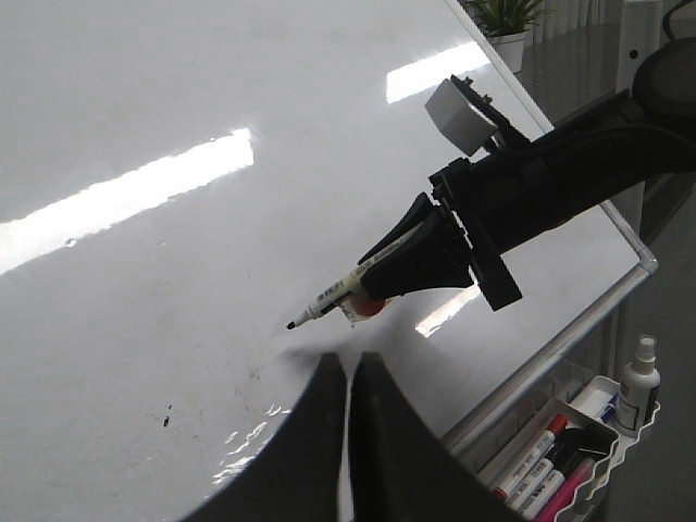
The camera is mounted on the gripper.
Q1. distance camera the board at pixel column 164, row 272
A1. about 0.389 m

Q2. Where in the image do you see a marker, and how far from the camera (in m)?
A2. column 332, row 300, 0.372 m

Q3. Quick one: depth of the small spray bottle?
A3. about 0.636 m

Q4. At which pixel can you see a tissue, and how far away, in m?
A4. tissue not found

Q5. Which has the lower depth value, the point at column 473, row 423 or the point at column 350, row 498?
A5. the point at column 350, row 498

